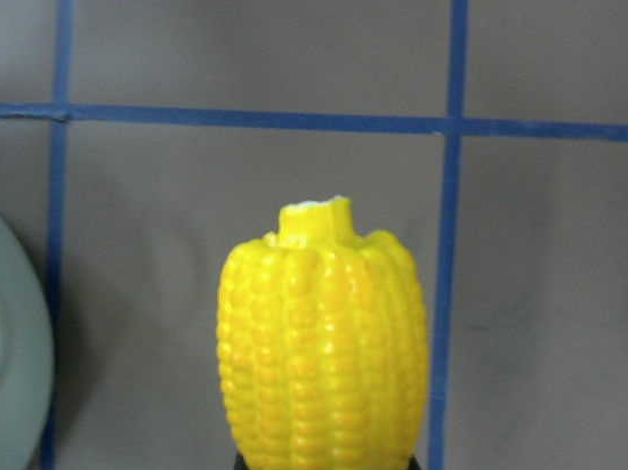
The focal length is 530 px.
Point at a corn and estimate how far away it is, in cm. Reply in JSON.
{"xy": [321, 348], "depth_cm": 10.8}
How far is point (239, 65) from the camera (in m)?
0.323
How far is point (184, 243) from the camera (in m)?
0.329
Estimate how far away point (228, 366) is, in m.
0.119
